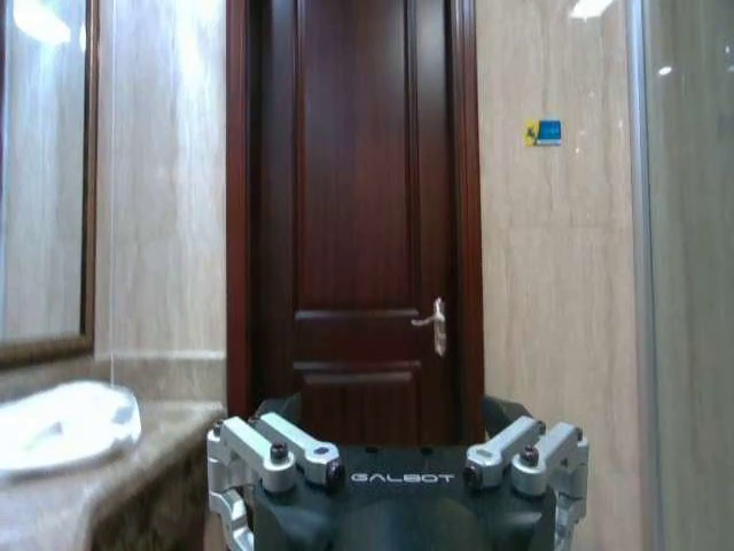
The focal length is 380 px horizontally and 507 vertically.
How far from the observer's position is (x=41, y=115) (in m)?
1.17

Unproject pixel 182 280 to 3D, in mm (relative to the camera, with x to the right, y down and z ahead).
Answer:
(-583, -2, 1157)

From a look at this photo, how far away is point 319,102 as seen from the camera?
1.26 metres

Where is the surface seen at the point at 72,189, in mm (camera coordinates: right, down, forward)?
(-931, -214, 1163)

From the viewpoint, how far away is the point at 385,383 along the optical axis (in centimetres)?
122.7

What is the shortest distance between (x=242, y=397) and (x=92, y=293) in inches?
18.44

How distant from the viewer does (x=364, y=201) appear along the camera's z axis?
4.098ft

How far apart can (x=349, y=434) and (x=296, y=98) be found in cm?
85.7

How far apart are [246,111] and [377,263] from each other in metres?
0.54

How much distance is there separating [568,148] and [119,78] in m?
1.43

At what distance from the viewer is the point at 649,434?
110.7 cm

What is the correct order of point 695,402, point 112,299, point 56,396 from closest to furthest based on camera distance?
point 56,396
point 695,402
point 112,299

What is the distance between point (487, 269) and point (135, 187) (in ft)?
3.67

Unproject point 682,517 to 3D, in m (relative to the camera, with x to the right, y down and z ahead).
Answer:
(0.845, 0.477, 1.005)

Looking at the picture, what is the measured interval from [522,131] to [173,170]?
110.8cm

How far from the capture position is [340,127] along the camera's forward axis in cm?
125.6

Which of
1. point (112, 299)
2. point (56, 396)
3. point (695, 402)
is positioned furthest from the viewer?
point (112, 299)

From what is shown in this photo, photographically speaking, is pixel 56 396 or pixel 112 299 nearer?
pixel 56 396

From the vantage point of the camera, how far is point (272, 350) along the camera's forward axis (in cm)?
123.0

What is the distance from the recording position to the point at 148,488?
0.78 metres

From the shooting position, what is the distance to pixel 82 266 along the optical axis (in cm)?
103.4

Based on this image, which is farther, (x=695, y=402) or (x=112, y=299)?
(x=112, y=299)

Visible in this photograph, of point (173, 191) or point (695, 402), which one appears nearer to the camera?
point (695, 402)
